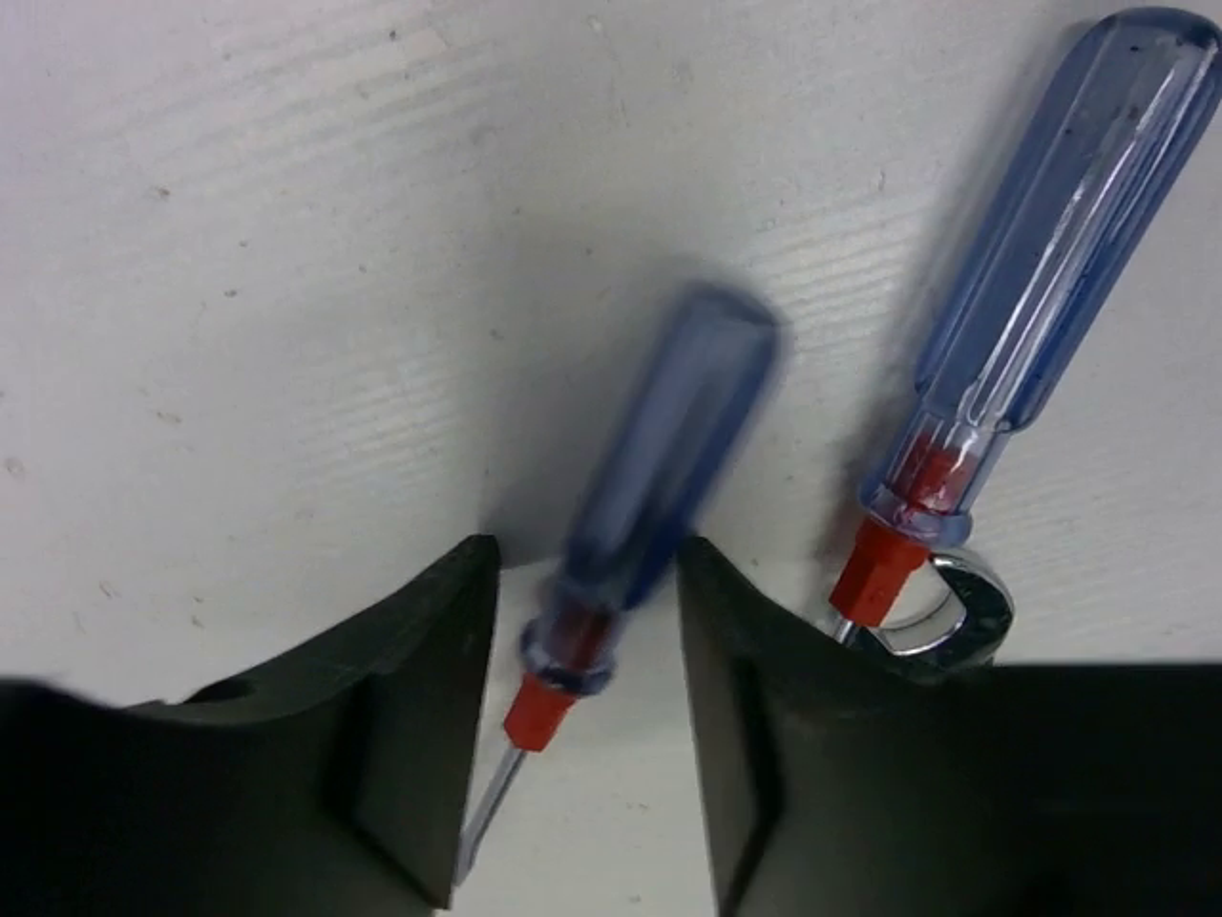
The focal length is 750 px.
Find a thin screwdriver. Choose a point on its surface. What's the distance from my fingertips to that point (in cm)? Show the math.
Where the fingertips would meet: at (586, 551), depth ≈ 14.9 cm
Thin screwdriver: at (1131, 100), depth ≈ 9.9 cm
Ahead = object depth - fingertip depth = 9.9 - 14.9 = -5.0 cm
Right of the fingertips ≈ 7.5 cm
Down from the fingertips ≈ -6.6 cm
Total distance = √(ahead² + right² + down²) = √((-5.0)² + 7.5² + (-6.6)²) = 11.2 cm
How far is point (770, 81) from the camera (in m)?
0.11
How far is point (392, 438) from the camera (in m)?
0.14
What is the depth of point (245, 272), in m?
0.12
